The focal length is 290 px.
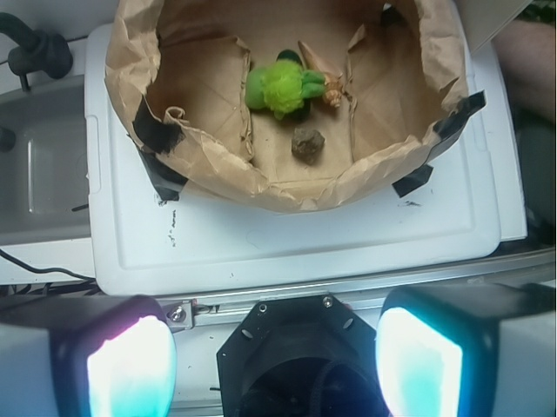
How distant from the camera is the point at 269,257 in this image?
289 mm

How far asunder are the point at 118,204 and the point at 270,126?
0.585 ft

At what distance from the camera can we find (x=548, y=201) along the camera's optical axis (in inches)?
10.99

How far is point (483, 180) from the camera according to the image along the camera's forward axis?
0.283 meters

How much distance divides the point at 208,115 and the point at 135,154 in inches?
3.54

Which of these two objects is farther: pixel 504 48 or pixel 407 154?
pixel 504 48

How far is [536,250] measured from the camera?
0.281m

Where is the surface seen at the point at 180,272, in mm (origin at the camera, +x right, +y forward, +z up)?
(-86, 294, -61)

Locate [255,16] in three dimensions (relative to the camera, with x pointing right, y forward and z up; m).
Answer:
(-0.010, 0.288, 0.203)

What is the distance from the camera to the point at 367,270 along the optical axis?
11.10 inches

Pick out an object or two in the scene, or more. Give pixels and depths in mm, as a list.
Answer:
- bag (208, 169): 162 mm
- green animal (280, 88): 244 mm

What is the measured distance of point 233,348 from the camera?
26.8 cm

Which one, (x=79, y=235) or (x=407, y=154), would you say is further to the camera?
(x=79, y=235)

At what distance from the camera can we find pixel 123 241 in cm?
29.8

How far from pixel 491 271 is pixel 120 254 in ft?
1.272

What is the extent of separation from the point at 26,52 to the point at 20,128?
0.457ft

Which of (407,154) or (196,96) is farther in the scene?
(196,96)

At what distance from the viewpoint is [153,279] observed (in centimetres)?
29.5
